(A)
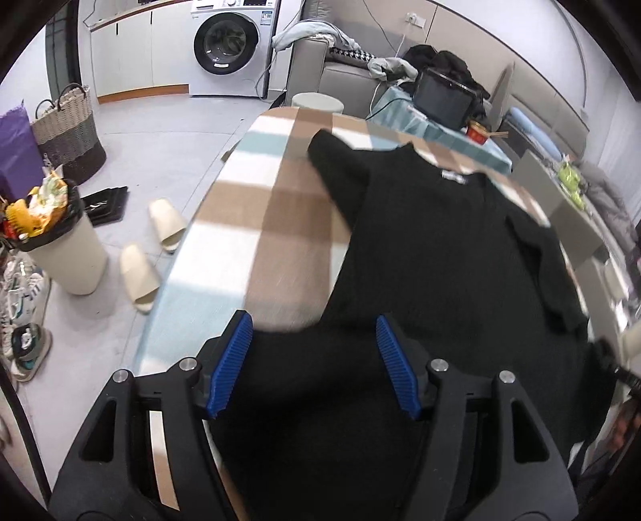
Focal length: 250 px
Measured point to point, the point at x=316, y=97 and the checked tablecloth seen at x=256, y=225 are 1.269m apart.
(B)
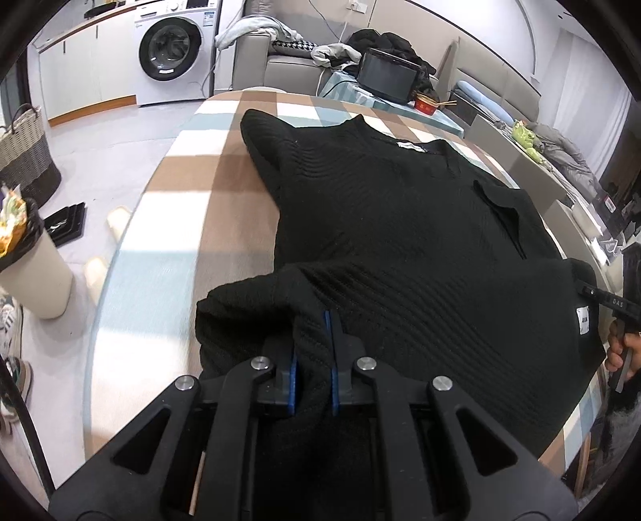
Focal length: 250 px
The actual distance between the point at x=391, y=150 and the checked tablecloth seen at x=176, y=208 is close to 0.246m.
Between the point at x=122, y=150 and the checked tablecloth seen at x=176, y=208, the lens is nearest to the checked tablecloth seen at x=176, y=208.
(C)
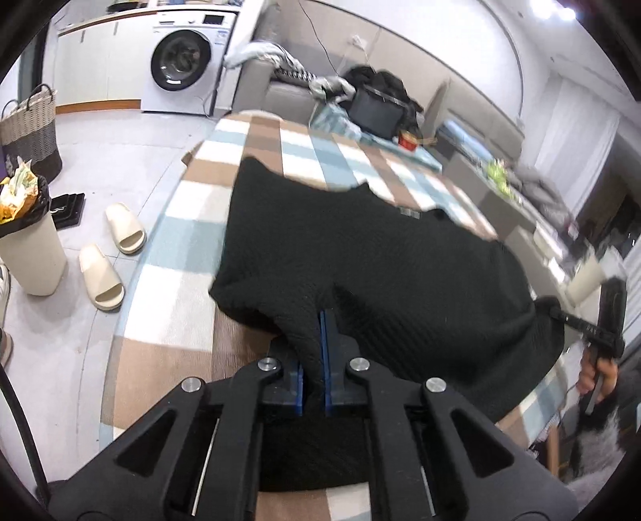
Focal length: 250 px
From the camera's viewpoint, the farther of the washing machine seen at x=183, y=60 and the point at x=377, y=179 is the washing machine seen at x=183, y=60.
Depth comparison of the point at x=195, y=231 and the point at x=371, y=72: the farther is the point at x=371, y=72.
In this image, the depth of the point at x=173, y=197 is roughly 0.228m.
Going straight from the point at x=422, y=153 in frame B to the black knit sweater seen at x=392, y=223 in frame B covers 0.179m.
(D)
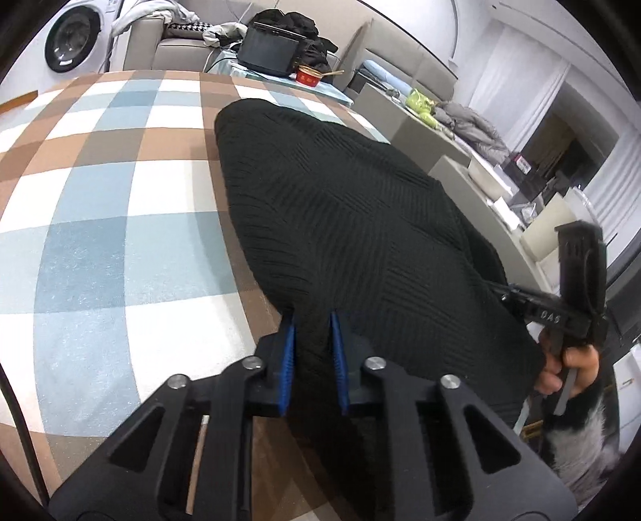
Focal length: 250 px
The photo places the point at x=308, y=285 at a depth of 0.125m.
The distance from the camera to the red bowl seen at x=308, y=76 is 0.880m.
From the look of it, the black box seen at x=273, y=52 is 0.740m from the camera.
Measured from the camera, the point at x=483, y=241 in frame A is 0.247m away.
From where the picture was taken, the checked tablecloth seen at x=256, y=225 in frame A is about 0.217m away.
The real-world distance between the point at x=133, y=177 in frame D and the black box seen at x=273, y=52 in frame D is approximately 0.950m.
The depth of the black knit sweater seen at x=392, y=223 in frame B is 0.182m.
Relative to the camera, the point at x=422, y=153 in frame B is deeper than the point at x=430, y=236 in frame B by 0.108m.
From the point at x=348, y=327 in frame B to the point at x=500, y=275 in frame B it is 0.169m.
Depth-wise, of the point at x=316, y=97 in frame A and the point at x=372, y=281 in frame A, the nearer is the point at x=372, y=281 in frame A.
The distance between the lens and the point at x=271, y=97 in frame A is 1.494m.
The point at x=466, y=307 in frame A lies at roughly 0.184m from the camera.
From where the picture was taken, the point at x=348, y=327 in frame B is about 0.126m away.
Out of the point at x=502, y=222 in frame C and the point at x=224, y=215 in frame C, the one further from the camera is the point at x=502, y=222 in frame C.
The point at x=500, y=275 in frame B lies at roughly 0.183m from the camera.
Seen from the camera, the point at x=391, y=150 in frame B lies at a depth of 0.276m.
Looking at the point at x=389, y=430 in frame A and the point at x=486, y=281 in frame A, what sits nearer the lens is the point at x=389, y=430 in frame A.
